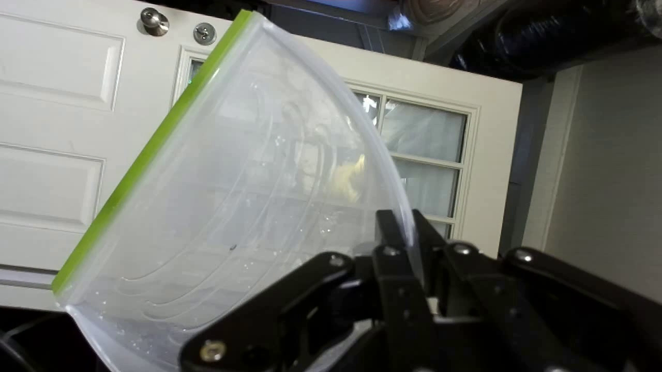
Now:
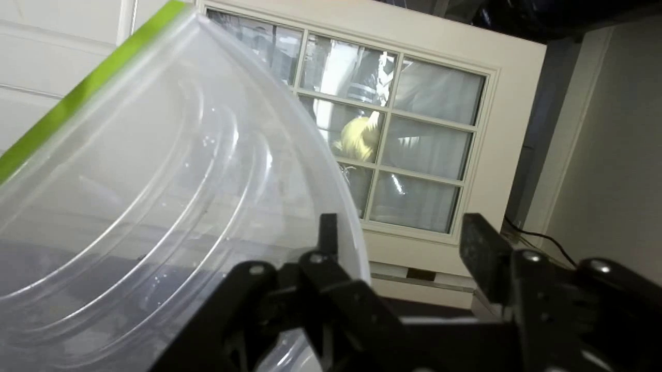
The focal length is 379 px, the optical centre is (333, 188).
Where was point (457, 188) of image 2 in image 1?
[448, 225]
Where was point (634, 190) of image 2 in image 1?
[623, 219]
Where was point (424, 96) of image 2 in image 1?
[409, 137]
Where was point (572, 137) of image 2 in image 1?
[556, 170]
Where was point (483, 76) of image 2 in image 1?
[464, 115]
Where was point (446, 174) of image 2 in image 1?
[436, 212]
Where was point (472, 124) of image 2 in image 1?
[458, 161]
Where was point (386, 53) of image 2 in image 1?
[368, 97]
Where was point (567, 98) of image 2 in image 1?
[547, 133]
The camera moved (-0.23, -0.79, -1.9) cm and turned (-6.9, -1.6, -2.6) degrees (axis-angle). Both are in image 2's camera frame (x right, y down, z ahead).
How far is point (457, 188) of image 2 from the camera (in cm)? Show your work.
Same point in image 1: (448, 225)
Lens distortion: small
With the camera's turn undone = (448, 225) rotated by (6.9, 1.6, 2.6) degrees = (458, 185)
Disparity in y = 185 - 188 = -3 px, too small to triangulate
Depth: about 133.6 cm
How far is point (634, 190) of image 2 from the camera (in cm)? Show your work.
Same point in image 1: (623, 219)
Lens distortion: small
With the camera's turn undone = (623, 219) rotated by (6.9, 1.6, 2.6) degrees = (638, 187)
Disparity in x = 638 - 634 = 4 px, too small to triangulate
Depth: about 135.9 cm
